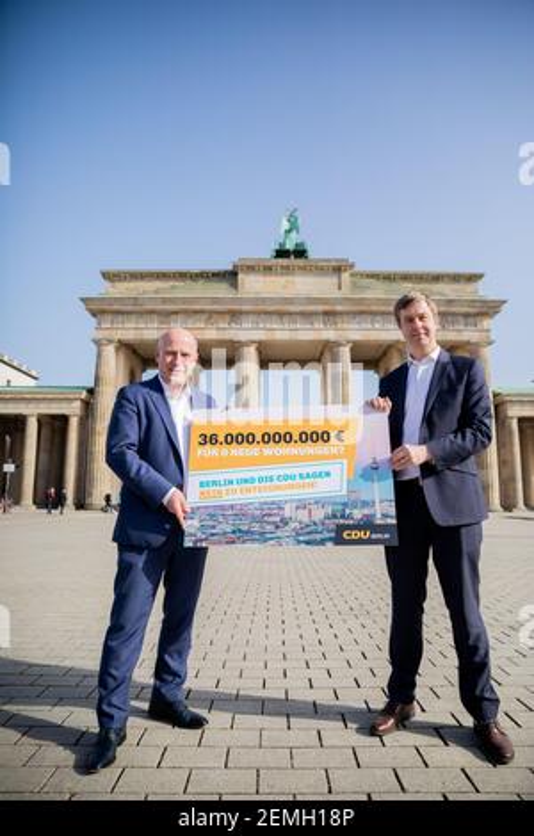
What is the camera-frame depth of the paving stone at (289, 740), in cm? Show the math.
Edges: (260, 739), (318, 739)
Actual size across the view ≈ 35.0 cm
Size in pixels = 318 - 260 = 58 px
Focal length ≈ 520 px
Depth = focal length * actual size / size in pixels = 520 * 35.0 / 58 = 313.8 cm
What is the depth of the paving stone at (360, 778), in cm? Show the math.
Edges: (329, 780), (397, 780)
Actual size across the view ≈ 34.3 cm
Size in pixels = 397 - 329 = 68 px
Depth = focal length * actual size / size in pixels = 520 * 34.3 / 68 = 262.3 cm
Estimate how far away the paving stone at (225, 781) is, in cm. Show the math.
Edges: (187, 782), (256, 782)
Actual size across the view ≈ 34.7 cm
Size in pixels = 256 - 187 = 69 px
Depth = focal length * actual size / size in pixels = 520 * 34.7 / 69 = 261.5 cm
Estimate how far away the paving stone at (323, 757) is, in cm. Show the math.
Edges: (292, 757), (354, 757)
Actual size across the view ≈ 34.5 cm
Size in pixels = 354 - 292 = 62 px
Depth = focal length * actual size / size in pixels = 520 * 34.5 / 62 = 289.4 cm
